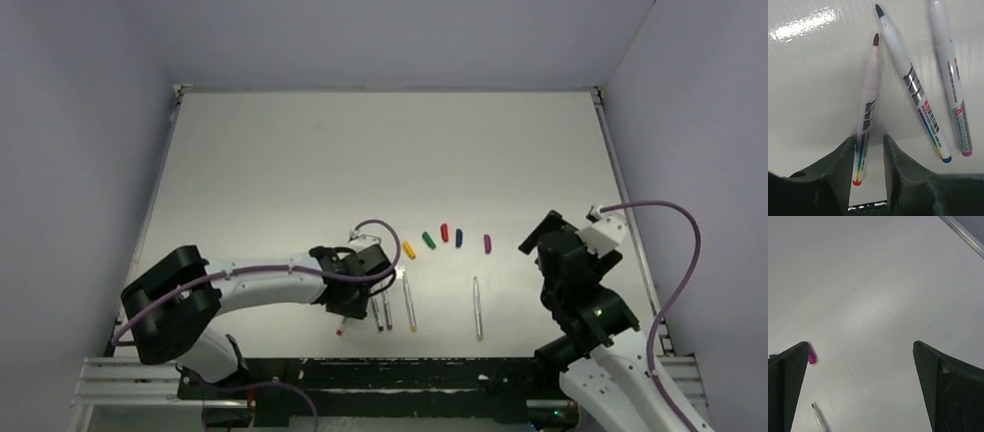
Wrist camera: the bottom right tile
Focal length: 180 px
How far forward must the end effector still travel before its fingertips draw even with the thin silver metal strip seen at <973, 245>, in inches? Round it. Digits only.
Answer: 8
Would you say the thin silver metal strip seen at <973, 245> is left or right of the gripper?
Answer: right
